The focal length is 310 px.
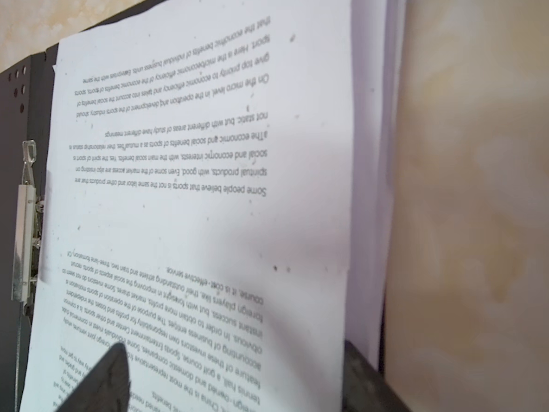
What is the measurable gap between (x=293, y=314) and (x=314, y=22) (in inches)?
3.90

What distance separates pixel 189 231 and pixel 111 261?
0.061 m

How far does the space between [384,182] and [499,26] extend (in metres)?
0.051

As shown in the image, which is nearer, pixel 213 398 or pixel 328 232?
pixel 328 232

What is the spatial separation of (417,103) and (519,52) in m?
0.026

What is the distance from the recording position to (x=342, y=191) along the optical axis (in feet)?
0.357

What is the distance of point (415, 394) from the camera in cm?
10.7

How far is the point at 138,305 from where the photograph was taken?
0.153 metres

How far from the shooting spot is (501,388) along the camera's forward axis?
98 mm

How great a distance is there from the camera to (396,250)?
108mm

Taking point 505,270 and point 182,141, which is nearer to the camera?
point 505,270

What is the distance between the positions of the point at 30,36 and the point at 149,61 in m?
0.173

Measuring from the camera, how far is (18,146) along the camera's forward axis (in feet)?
0.741

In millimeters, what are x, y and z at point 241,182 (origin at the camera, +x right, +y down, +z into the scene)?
(-14, -9, 124)

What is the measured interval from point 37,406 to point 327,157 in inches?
9.55

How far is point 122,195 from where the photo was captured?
0.523 ft

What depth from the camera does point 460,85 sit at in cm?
10.0

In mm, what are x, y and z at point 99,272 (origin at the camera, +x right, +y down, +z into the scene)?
(-101, 35, 169)

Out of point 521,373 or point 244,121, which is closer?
point 521,373

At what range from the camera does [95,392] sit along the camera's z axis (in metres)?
0.070

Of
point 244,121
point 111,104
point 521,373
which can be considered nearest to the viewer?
point 521,373

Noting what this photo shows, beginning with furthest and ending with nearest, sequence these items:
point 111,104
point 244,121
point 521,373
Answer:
point 111,104 → point 244,121 → point 521,373

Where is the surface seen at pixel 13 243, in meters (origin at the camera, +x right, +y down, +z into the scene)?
(-0.213, 0.029, 0.227)
